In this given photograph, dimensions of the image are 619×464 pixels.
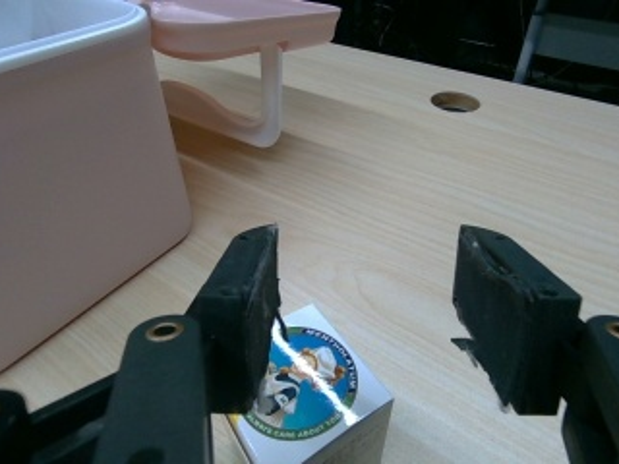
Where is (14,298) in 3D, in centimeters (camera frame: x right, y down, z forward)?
(-13.3, 3.0, 19.6)

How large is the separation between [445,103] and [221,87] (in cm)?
23.7

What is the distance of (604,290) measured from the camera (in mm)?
231

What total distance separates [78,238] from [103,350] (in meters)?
0.057

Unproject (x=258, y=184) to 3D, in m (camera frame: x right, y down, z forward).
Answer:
(-0.038, -0.035, 0.316)

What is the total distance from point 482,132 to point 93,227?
31.7 cm

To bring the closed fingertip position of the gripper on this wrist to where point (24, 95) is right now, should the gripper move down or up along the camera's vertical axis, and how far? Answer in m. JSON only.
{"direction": "up", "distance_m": 0.058}

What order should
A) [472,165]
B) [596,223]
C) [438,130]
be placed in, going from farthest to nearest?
[438,130] → [472,165] → [596,223]

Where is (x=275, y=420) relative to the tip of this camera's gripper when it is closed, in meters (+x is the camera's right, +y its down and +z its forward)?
(-0.024, 0.048, 0.009)

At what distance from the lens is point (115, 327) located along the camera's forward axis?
22.5 centimetres

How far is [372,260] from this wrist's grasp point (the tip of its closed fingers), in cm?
14.5

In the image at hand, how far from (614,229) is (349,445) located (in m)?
0.250

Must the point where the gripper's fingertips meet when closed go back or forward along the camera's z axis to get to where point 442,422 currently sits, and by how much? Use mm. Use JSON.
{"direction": "forward", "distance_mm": 69}

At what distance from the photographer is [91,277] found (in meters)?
0.225

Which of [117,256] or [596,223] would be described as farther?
[596,223]

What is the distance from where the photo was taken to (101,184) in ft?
0.681

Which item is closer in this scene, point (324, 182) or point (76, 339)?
point (76, 339)

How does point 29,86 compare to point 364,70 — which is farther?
point 364,70

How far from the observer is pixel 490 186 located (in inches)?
12.12

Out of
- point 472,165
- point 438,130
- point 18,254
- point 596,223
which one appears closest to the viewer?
point 18,254

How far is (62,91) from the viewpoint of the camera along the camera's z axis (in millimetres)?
175

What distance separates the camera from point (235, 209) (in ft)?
0.965

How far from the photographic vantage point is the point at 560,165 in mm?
328

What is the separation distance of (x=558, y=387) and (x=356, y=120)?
34.4 cm

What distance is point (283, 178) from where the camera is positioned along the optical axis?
321mm

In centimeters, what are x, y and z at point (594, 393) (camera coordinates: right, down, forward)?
(4.2, 2.4, 6.0)

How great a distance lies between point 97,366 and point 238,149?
0.665 ft
